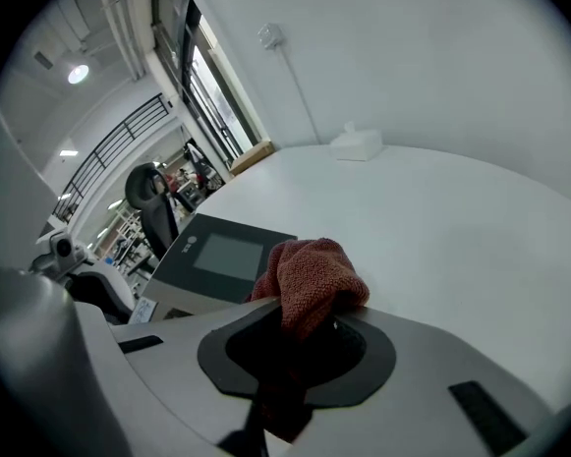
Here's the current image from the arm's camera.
<question>What depth does the camera see the bunched red cloth @ <313, 270> at? [meters] Answer in a sentence.</question>
<answer>From the viewpoint of this photo, the bunched red cloth @ <313, 270> is 0.087 m away.</answer>
<question>how far away is the surface at <249, 122> from the camera in this shot
[meters] Answer in a sentence.</question>
<answer>Seen from the camera, the surface at <249, 122> lies at a depth of 1.399 m.</answer>
<question>What's the length of the vector from the bunched red cloth @ <313, 270> to the surface at <185, 177>? [meters] Answer in a sentence.</question>
<answer>As the crow flies, the bunched red cloth @ <313, 270> to the surface at <185, 177> is 4.270 m.</answer>
<question>closest to cam between the surface at <388, 251> and the surface at <224, 319>? Answer in a sentence.</question>
<answer>Out of the surface at <388, 251> and the surface at <224, 319>, closest to the camera is the surface at <224, 319>.</answer>
